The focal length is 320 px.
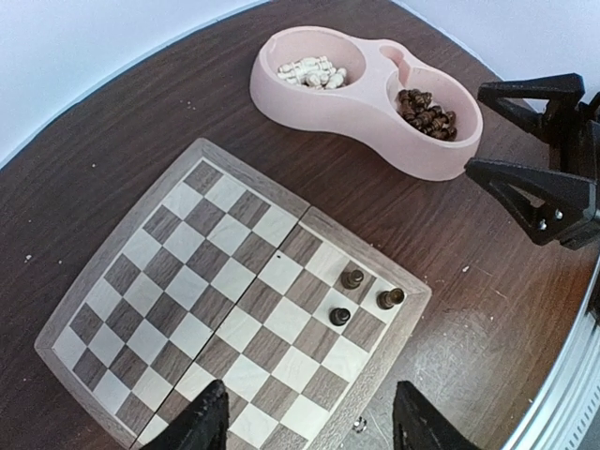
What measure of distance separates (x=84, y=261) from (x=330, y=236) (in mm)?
262

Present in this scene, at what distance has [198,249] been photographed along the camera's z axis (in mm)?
273

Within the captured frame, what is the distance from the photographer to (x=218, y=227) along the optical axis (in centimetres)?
28.2

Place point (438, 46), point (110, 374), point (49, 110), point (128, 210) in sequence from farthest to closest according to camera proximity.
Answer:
point (438, 46)
point (49, 110)
point (128, 210)
point (110, 374)

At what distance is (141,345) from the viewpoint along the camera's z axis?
23.8cm

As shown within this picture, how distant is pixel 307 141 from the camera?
354 millimetres

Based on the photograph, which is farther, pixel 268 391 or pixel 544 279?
pixel 544 279

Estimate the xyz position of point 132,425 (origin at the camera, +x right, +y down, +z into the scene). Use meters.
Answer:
(-0.153, 0.166, 0.211)

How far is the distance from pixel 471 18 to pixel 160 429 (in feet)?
2.56

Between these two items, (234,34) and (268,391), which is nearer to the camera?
(268,391)

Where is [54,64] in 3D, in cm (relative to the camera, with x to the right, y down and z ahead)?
(-35.7, -23.9, 30.0)

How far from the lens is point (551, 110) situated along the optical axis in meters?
0.17

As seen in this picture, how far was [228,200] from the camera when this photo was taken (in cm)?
29.2

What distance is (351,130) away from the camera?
0.35 m

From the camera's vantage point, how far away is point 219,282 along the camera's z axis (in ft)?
0.87

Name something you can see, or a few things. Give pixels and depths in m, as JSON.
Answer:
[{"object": "board", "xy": [187, 281], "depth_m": 0.262}]

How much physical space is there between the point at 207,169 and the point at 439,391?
0.32 m

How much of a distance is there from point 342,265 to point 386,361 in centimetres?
9.5
